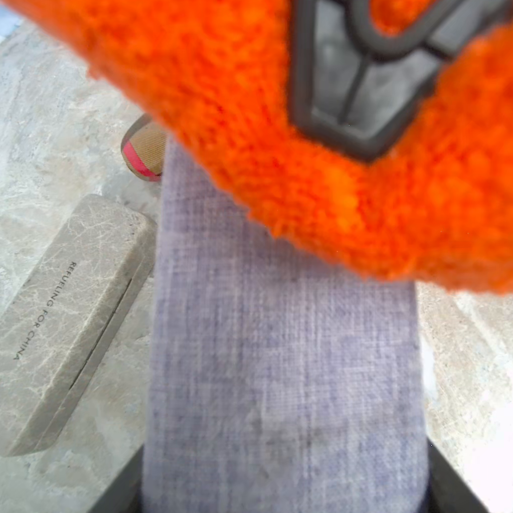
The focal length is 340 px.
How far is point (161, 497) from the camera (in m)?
0.062
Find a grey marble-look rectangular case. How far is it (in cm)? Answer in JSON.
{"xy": [15, 395], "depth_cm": 20.7}
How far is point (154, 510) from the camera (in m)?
0.063
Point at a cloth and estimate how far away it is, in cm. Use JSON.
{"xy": [284, 444], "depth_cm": 6.3}
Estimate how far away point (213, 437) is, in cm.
6.3
